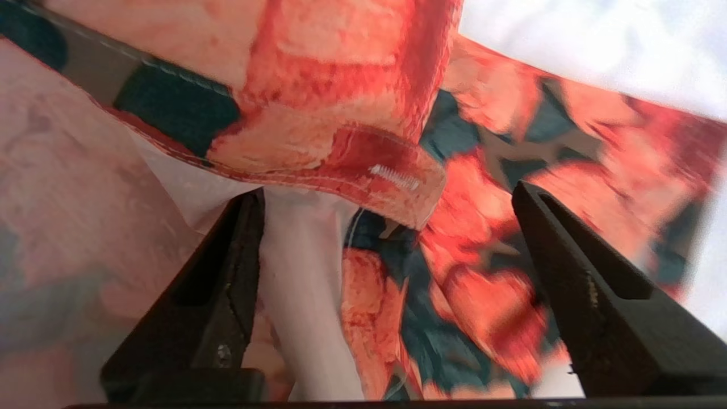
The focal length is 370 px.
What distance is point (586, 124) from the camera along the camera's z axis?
7.47 inches

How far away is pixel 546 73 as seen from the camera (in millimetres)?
197

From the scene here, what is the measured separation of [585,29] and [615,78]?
32 millimetres

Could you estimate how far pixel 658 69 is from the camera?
0.17 meters

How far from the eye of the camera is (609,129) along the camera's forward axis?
0.18m

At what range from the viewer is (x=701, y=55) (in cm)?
16.6

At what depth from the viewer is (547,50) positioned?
0.666 ft

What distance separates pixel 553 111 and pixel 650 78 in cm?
4.5

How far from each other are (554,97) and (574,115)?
14mm

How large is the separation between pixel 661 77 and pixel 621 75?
16 mm

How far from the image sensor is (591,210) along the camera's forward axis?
183 mm

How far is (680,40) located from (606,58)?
2.9 cm

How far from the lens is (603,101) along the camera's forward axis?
0.19 meters

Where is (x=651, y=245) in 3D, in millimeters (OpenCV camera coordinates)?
(142, 19, 178)

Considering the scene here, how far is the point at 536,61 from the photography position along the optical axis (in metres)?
0.20

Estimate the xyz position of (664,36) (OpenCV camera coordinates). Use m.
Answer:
(0.144, -0.082, 0.173)

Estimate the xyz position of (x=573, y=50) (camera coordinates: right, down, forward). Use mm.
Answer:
(113, -84, 196)
